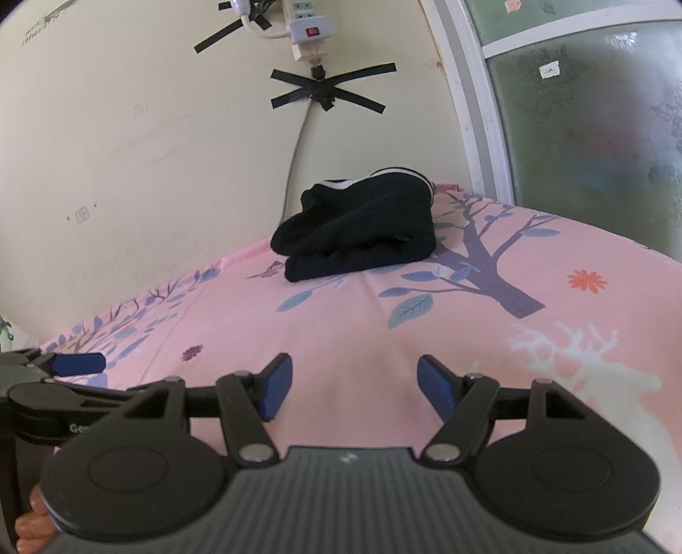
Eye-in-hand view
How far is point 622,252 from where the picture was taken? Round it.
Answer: 8 inches.
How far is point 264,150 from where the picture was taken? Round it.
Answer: 20 inches.
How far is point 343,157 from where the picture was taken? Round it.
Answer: 21 inches.
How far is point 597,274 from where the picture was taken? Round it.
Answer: 8 inches.
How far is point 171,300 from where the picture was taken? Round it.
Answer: 19 inches.
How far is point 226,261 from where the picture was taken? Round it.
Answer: 22 inches.
